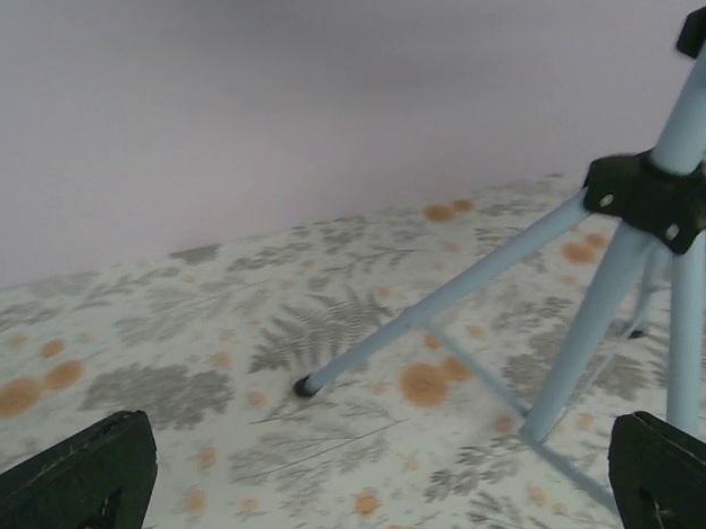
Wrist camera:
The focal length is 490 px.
Q1. How far away from the viewer does the spot at column 605, row 181 sit?
(A) 0.23 m (B) 0.41 m
A1. A

Q2. Let me know the depth of the spot at column 143, row 144.
(A) 0.30 m (B) 0.79 m (C) 0.49 m (D) 0.18 m
A2. C

Q3. What is the depth separation between the spot at column 425, row 48 and the spot at column 562, row 83, the farther of the two?
(A) 0.17 m (B) 0.09 m
A3. B

Q4. Distance of the spot at column 158, row 33 from the lens?
(A) 0.20 m (B) 0.29 m (C) 0.42 m (D) 0.14 m
A4. C

